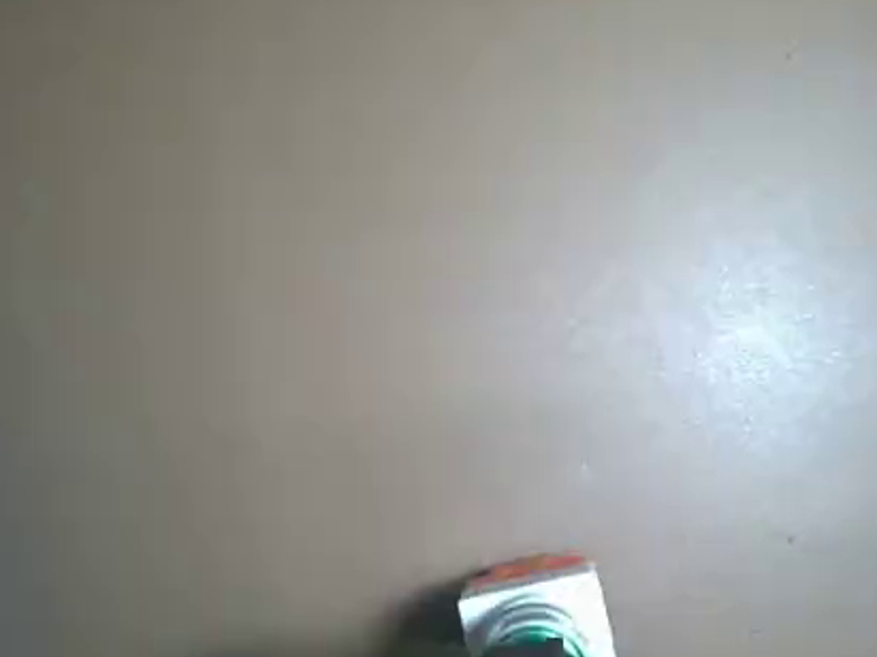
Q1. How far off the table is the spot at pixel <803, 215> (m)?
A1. About 0.000 meters

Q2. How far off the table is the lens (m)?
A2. About 0.253 meters

